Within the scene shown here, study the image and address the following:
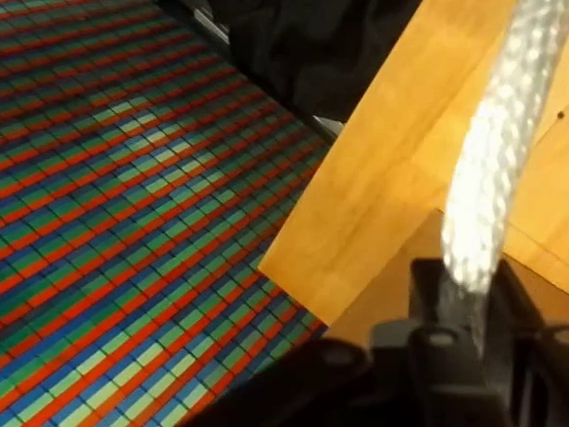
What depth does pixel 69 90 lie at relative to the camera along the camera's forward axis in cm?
124.4

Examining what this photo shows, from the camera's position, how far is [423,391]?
10.5 cm

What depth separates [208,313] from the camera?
1.054m

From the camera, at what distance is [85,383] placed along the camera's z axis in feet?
2.940

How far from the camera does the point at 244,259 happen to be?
116.0 cm

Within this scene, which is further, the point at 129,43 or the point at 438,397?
the point at 129,43

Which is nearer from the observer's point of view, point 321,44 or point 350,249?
point 350,249

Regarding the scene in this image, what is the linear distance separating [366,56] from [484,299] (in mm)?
1410

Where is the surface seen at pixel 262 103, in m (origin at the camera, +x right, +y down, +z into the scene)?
(-0.044, -0.226, 1.502)

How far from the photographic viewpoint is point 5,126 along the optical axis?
1.123m

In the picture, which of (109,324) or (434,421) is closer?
(434,421)

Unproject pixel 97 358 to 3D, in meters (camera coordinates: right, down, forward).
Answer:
(-0.232, 0.182, 0.927)

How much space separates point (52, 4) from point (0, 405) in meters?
0.838

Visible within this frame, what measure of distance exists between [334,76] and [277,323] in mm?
649

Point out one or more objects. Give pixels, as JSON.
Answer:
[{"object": "white rope", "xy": [518, 75]}]

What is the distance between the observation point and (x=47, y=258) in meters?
0.994

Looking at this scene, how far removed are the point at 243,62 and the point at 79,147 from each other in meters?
0.550

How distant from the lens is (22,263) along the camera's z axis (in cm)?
97.1
